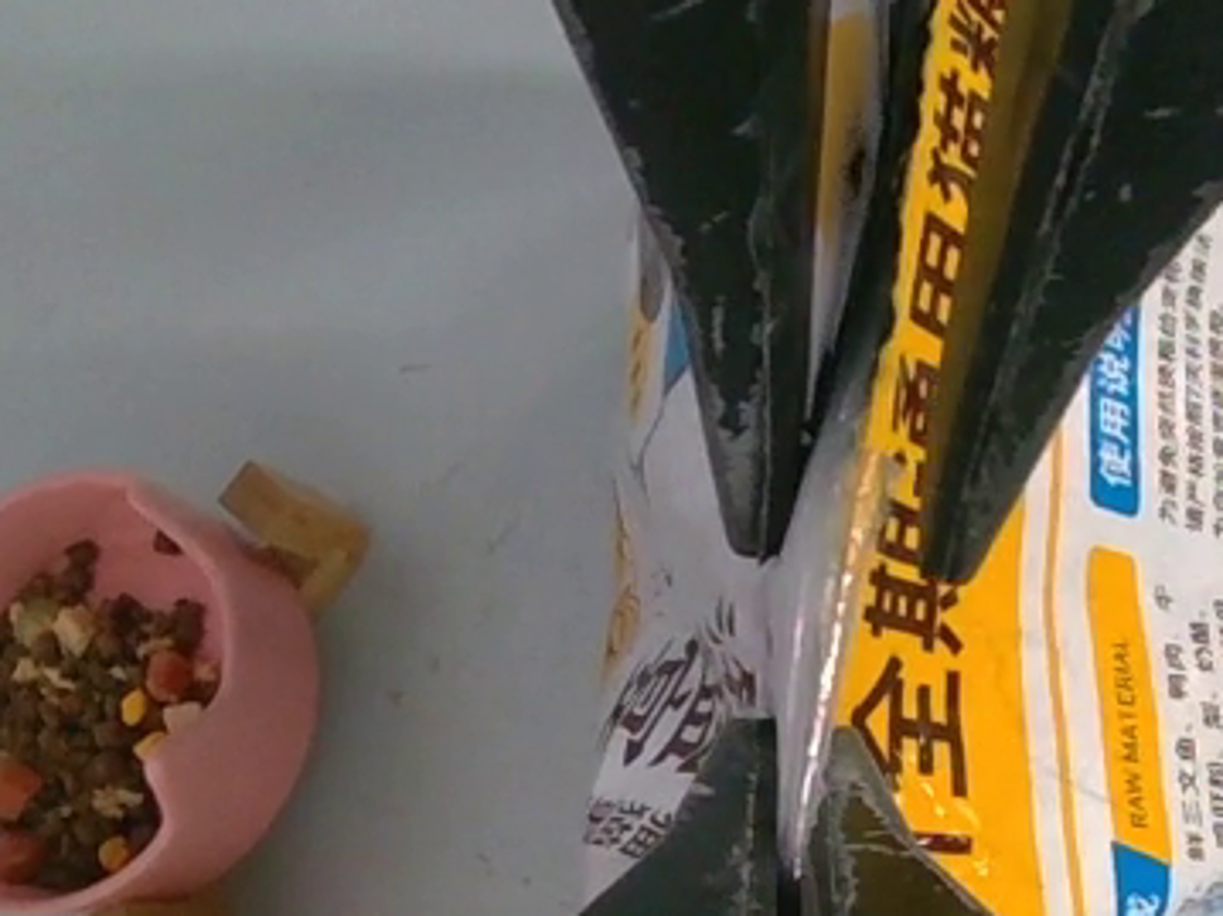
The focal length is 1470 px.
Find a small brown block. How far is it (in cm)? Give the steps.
Location: (287, 512)
Edges: (241, 469), (350, 578)
Size in pixels = √((350 - 241)² + (578 - 469)²) = 154 px
Actual size ≈ 4.8 cm
Distance from the camera = focal length · actual size / size in pixels = 1470 · 4.8 / 154 = 45.8 cm
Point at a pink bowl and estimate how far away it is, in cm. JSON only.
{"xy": [226, 767], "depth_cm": 39.8}
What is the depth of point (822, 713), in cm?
12.5
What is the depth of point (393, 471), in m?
0.463
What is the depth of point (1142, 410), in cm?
19.0
